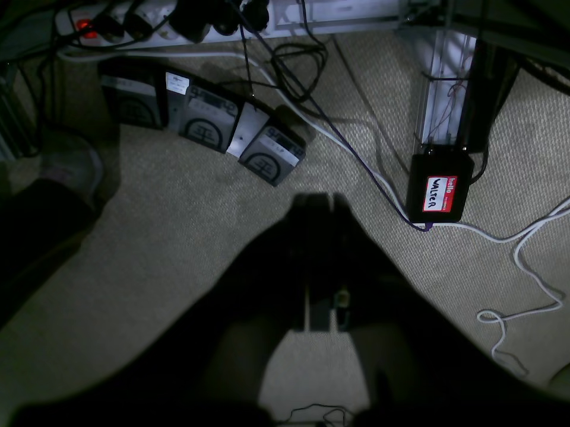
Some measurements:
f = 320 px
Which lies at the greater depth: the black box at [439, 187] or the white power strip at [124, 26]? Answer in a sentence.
Given the black box at [439, 187] and the white power strip at [124, 26], the farther one from the lens is the black box.

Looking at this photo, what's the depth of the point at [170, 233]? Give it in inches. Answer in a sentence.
The point at [170, 233] has a depth from the camera of 31.8 inches.

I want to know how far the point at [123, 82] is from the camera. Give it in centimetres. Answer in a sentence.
The z-distance from the camera to the point at [123, 82] is 58.0 centimetres.

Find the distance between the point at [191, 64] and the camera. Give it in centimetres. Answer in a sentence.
In camera coordinates, the point at [191, 64] has a depth of 57.9 centimetres.

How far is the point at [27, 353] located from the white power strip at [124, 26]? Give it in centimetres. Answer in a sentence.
The real-world distance between the point at [27, 353] and the white power strip at [124, 26] is approximately 127.8 centimetres.

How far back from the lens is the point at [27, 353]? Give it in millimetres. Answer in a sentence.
Measured from the camera, the point at [27, 353] is 1223 millimetres away.

